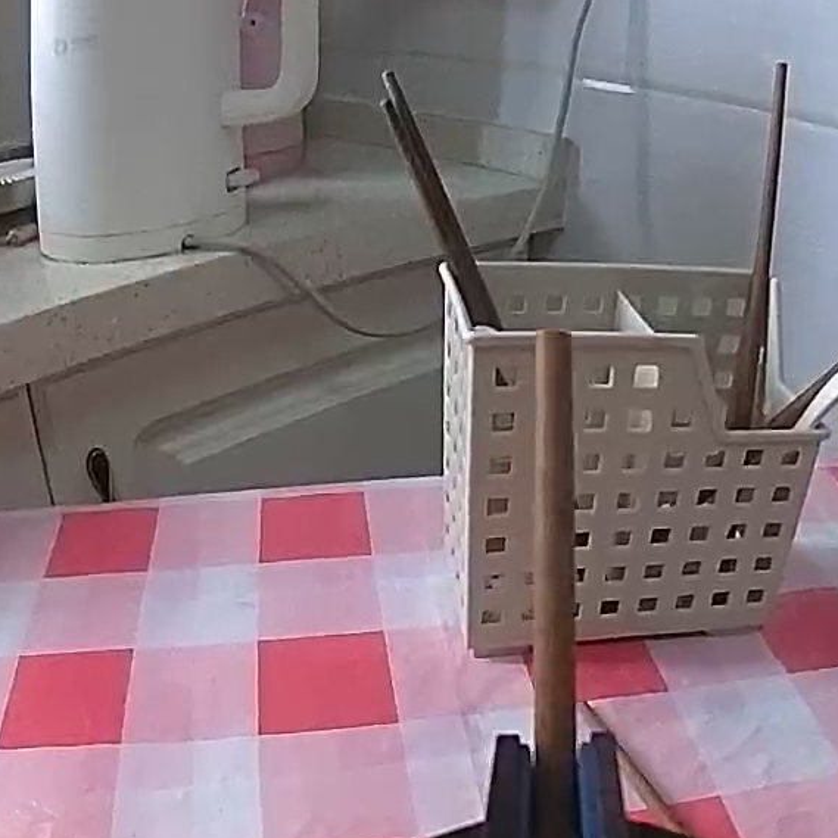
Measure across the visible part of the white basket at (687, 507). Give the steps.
Real span ≈ 16.0 cm
Edges: (627, 265), (640, 635)
Span in pixels = √((640 - 627)² + (635 - 265)²) = 370 px
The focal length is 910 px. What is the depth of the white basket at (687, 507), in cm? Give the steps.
Depth = focal length · real span / span in pixels = 910 · 16.0 / 370 = 39.4 cm
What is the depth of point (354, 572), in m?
0.427
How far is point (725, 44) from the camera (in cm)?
58.1
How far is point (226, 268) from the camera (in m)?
0.523
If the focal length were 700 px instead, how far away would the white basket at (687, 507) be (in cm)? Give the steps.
Depth = focal length · real span / span in pixels = 700 · 16.0 / 370 = 30.3 cm
